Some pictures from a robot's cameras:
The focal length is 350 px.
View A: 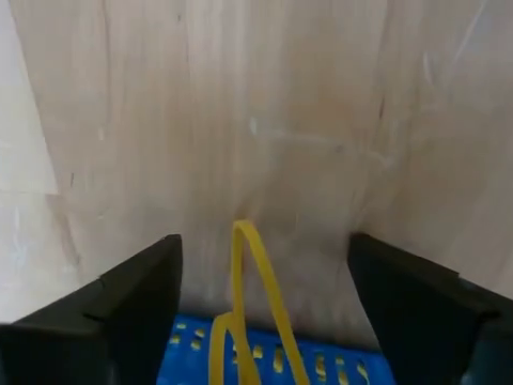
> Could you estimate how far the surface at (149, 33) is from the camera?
0.083 m
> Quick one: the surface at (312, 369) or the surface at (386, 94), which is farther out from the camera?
the surface at (312, 369)
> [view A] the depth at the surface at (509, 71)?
0.079 m
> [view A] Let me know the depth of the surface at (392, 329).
0.085 m
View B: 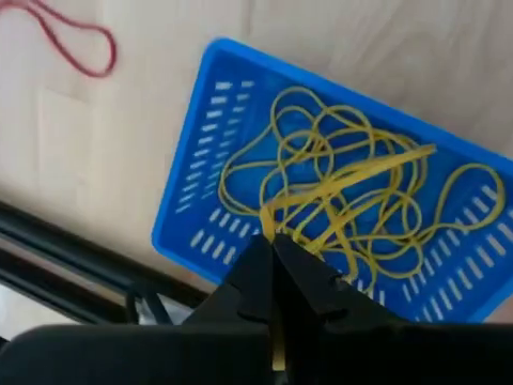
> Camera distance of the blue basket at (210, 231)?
0.205 m
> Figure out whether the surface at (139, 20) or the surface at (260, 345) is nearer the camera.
the surface at (260, 345)
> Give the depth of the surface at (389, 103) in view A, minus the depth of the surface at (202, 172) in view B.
-0.103 m
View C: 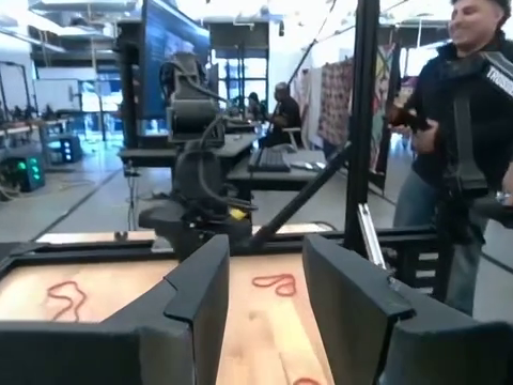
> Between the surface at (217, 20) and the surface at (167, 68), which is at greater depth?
the surface at (217, 20)
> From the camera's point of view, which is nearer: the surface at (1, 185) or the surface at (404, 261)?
the surface at (404, 261)
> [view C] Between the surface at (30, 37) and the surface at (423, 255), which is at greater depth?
the surface at (30, 37)
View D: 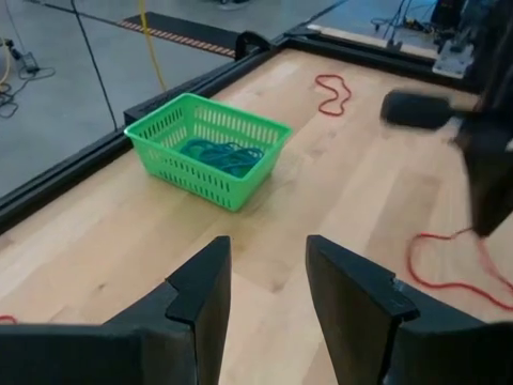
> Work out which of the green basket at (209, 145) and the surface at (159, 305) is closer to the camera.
the surface at (159, 305)
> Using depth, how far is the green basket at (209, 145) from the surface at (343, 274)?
0.370 m
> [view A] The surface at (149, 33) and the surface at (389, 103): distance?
0.060 m
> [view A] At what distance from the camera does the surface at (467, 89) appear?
0.082 m
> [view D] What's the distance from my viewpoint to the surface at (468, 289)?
0.313 m
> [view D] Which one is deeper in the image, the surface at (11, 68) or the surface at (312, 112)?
the surface at (11, 68)
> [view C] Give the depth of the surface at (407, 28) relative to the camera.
4.675 m
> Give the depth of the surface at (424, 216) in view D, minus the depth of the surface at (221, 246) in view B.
0.180 m
